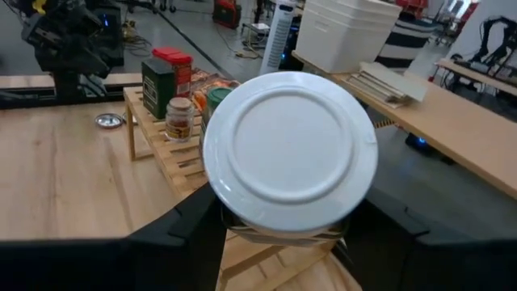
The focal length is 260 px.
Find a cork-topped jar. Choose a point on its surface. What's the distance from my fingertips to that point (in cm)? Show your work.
Where the fingertips would meet: at (281, 190), depth ≈ 10.9 cm
Cork-topped jar: at (180, 106), depth ≈ 37.5 cm
Forward = object depth − fingertip depth = 37.5 − 10.9 = 26.6 cm
Right of the fingertips ≈ -11.7 cm
Down from the fingertips ≈ -7.4 cm
Distance = √(forward² + right² + down²) = √(26.6² + (-11.7)² + (-7.4)²) = 30.0 cm
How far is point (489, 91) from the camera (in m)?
2.487
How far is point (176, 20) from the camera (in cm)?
408.6
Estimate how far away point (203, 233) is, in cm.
6.8
